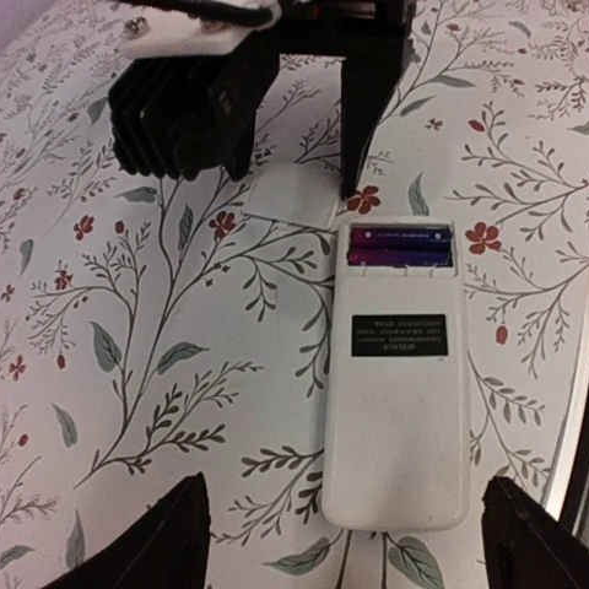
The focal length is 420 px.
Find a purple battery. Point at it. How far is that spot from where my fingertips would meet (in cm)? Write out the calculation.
Where the fingertips would meet: at (346, 500), depth ≈ 9.4 cm
Purple battery: at (366, 238), depth ≈ 18.3 cm
Ahead = object depth − fingertip depth = 18.3 − 9.4 = 8.9 cm
Right of the fingertips ≈ 0.9 cm
Down from the fingertips ≈ -7.4 cm
Distance = √(ahead² + right² + down²) = √(8.9² + 0.9² + (-7.4)²) = 11.6 cm
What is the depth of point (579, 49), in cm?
26.2
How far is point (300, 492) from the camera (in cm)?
15.3
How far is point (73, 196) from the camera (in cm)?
23.2
